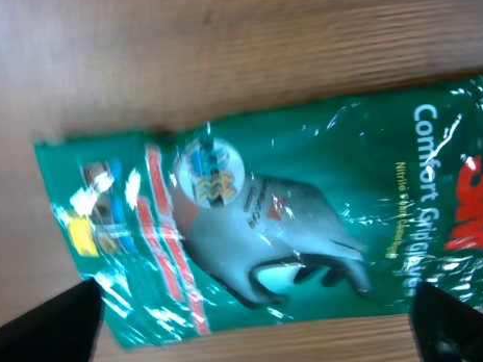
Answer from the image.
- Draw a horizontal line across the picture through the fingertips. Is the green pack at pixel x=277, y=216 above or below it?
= above
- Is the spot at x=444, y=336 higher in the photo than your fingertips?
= no
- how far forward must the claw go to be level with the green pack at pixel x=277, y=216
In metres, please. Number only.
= 0.067
